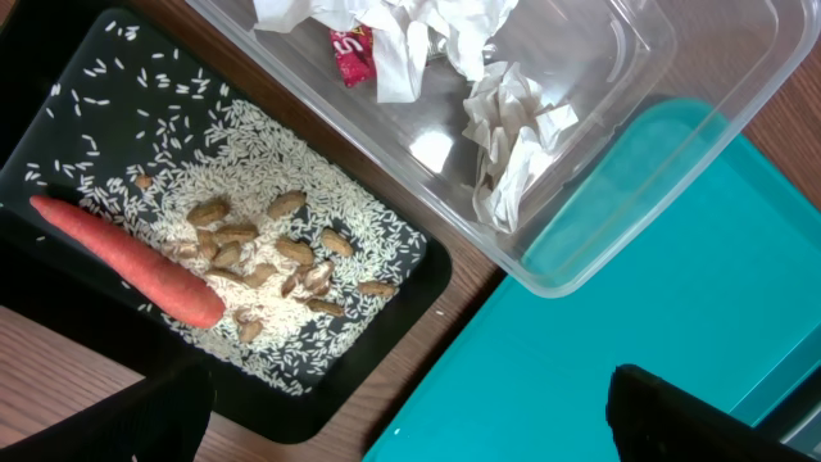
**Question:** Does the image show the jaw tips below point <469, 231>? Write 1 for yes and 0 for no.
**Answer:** 1.

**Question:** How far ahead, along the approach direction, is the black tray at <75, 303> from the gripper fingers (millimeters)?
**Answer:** Approximately 151 millimeters.

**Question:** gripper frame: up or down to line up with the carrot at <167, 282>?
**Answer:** Go down.

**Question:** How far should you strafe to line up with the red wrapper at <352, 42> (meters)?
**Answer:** Approximately 0.032 meters left.

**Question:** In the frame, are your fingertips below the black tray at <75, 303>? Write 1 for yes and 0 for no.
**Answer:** 1.

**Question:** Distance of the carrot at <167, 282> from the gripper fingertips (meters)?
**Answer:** 0.234 meters from the fingertips.

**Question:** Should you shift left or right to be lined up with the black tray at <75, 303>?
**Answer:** Left for the black tray at <75, 303>.

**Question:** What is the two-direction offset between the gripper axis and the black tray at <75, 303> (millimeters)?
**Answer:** Go 221 millimeters left and 89 millimeters down.

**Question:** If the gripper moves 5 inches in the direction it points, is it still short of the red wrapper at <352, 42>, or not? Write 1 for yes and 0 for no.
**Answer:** 1

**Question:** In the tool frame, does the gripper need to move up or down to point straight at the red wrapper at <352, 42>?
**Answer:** Shift up.

